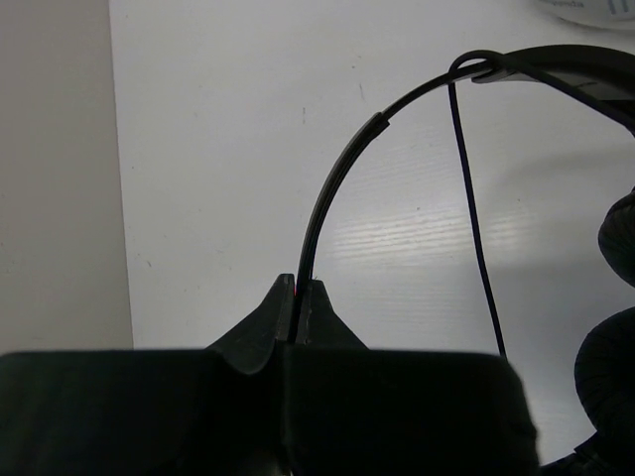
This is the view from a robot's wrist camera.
By my estimate, point x=543, y=22 is 290 mm from the camera.
Looking at point x=585, y=385 and point x=268, y=198, what sits nearer the lens is point x=585, y=385.
Looking through the camera, point x=166, y=108 is about 491 mm away.
Along the camera's viewing axis, point x=92, y=292 is 493 mm out.
Point x=233, y=151 is at a depth of 439 mm.
The z-distance from the camera to point x=495, y=67 is 113 mm.
From point x=92, y=292 to point x=543, y=22 it is 550 mm.
